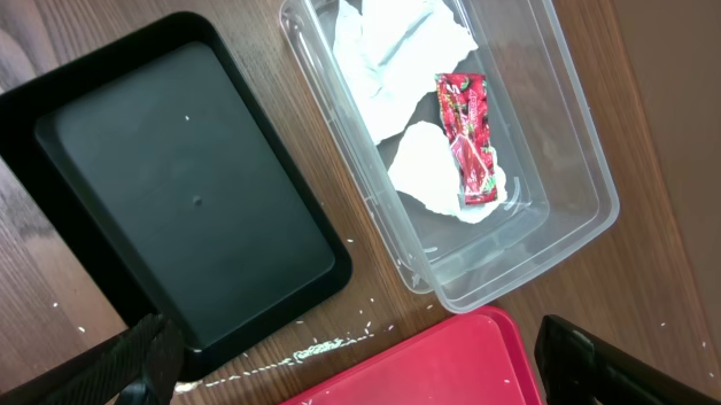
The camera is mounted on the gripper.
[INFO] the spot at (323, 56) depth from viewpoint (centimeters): 30.2
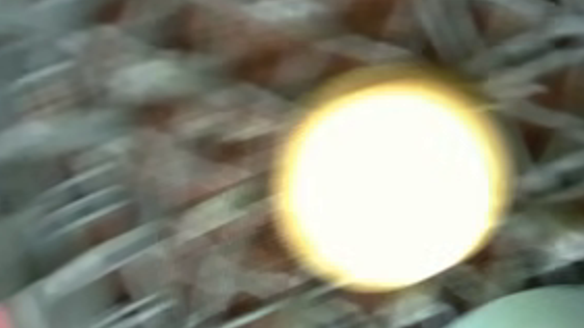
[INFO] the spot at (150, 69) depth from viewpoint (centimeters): 30.2
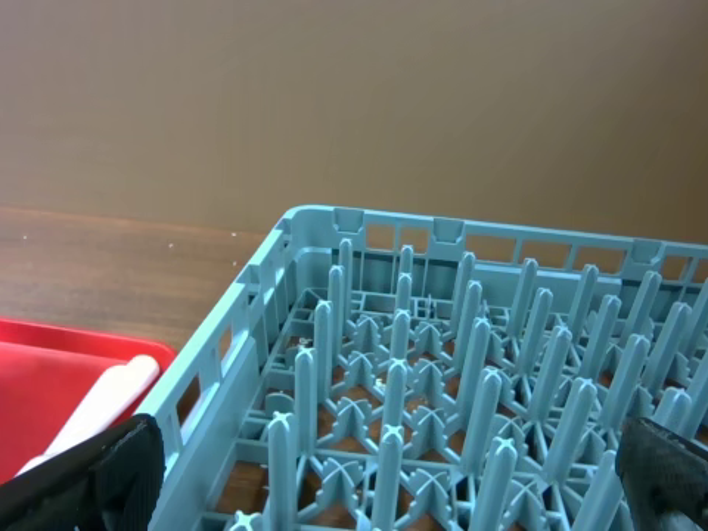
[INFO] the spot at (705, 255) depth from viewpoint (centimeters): 42.7
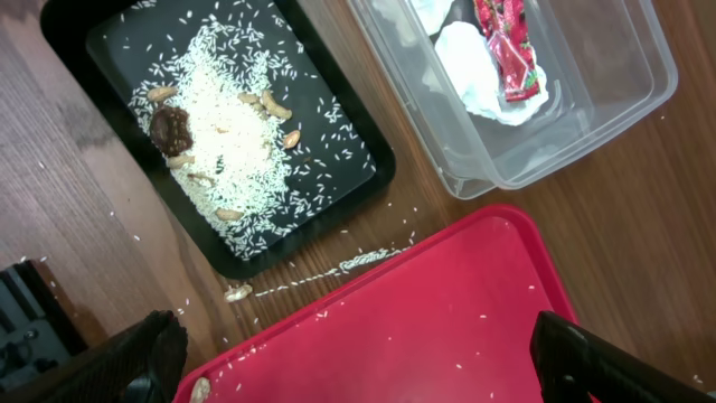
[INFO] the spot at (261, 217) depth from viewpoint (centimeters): 34.8
